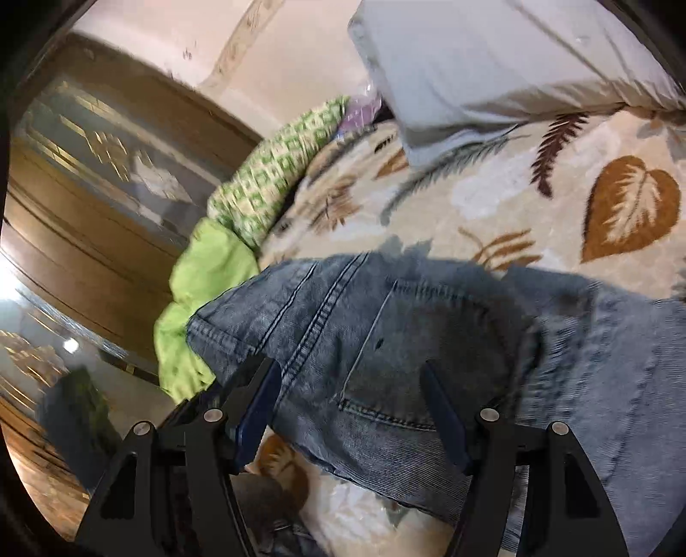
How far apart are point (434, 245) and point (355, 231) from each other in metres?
0.155

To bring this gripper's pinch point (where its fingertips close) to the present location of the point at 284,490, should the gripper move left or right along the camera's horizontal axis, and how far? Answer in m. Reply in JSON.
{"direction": "left", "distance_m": 0.078}

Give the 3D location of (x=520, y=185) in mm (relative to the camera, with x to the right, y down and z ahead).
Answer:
(191, -120, 229)

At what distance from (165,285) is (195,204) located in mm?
321

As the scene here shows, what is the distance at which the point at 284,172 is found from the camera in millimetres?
580

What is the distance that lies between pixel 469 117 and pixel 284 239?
1.436 feet

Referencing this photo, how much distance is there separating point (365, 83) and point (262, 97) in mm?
532

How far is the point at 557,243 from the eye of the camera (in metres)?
0.181

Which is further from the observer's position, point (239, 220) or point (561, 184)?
point (239, 220)

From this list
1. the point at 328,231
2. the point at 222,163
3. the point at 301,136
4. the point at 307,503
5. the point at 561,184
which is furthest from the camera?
the point at 222,163

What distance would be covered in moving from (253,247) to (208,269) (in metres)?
0.148

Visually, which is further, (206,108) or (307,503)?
(206,108)

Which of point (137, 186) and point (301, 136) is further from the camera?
point (137, 186)

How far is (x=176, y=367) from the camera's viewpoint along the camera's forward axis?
493mm

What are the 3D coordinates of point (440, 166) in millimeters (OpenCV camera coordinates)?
(134, -184, 336)

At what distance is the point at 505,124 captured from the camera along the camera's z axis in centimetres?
26.4

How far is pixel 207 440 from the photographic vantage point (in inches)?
2.26

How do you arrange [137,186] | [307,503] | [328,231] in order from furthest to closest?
1. [137,186]
2. [328,231]
3. [307,503]

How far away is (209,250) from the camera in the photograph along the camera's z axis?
1.817ft

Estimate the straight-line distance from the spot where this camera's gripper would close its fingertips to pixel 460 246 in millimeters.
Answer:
197

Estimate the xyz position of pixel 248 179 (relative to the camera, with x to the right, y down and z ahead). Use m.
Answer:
(-0.250, -0.285, 0.588)

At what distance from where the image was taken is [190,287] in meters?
0.516

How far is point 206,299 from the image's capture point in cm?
48.1

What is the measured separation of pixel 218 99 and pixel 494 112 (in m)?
1.058

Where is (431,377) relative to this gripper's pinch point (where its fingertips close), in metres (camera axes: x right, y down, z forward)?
(0.032, -0.003, -0.033)

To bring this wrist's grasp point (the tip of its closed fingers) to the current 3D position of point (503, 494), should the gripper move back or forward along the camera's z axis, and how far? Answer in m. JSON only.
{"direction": "back", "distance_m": 0.090}

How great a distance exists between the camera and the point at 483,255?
0.235 m
